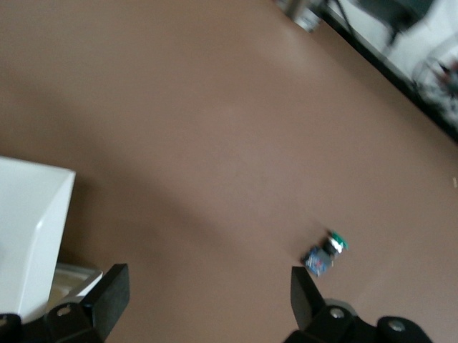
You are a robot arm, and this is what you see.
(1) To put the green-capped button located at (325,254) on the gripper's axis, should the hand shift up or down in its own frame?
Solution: Go down.
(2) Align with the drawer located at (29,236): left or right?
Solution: Left, as far as I can tell.
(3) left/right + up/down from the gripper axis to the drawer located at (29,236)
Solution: The gripper should go 23.1 centimetres left and 3.7 centimetres down.
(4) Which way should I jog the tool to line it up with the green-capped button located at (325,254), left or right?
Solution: Hmm, right.
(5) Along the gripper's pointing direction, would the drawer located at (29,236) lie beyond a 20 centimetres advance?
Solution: No.
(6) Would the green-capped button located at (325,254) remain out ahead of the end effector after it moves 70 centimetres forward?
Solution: No.
